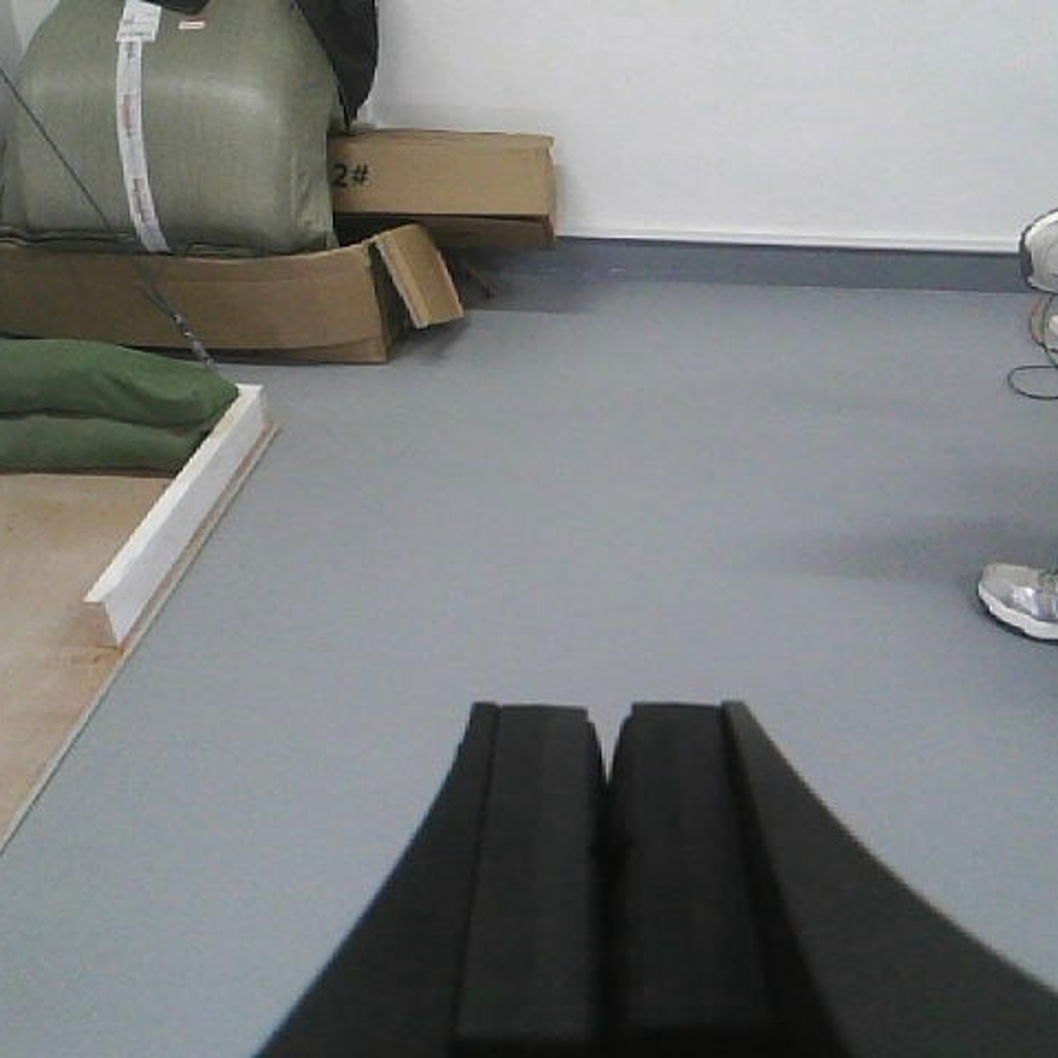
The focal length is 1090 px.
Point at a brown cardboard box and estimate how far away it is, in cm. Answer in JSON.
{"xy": [479, 188], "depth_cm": 240.1}
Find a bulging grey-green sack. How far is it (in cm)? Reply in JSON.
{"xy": [239, 89], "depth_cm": 211.8}
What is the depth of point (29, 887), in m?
1.190
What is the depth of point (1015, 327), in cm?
257.1
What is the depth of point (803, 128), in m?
2.571
